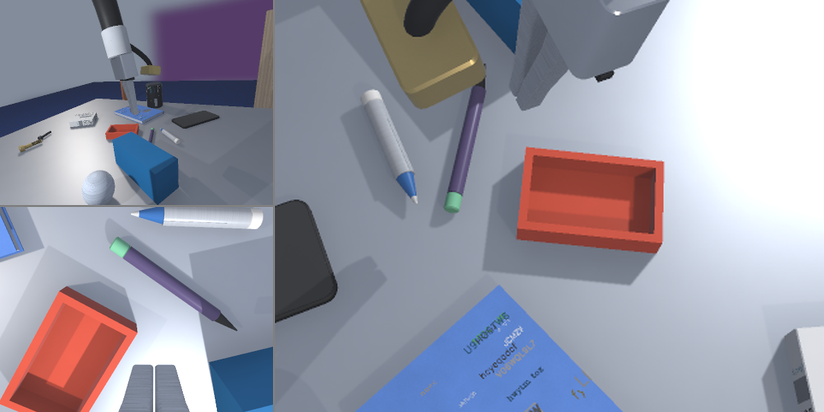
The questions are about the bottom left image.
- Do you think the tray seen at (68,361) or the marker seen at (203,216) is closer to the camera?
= marker
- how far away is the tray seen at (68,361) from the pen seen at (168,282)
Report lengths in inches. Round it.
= 4
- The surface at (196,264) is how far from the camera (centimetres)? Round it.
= 18
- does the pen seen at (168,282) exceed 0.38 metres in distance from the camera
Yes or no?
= no
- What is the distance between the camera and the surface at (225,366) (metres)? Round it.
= 0.19
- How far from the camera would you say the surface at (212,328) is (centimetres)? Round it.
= 19
